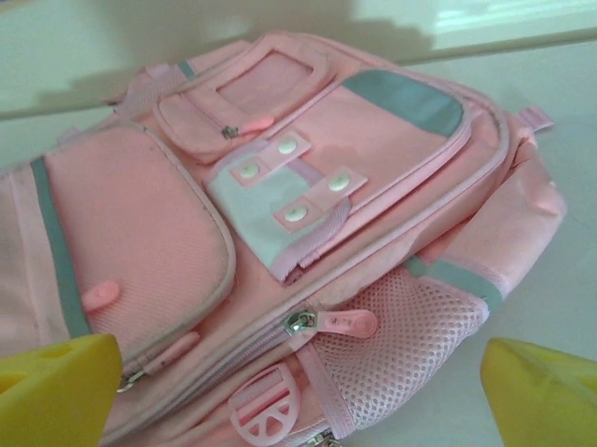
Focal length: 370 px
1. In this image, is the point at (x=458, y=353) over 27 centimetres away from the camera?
no
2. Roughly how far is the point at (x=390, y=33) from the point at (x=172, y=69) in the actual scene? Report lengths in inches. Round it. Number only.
10
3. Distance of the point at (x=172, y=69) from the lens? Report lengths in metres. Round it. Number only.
0.40
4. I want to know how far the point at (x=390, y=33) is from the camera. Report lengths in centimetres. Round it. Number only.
41
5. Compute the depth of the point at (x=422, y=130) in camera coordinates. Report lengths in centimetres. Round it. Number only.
23
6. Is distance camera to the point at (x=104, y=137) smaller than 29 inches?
yes
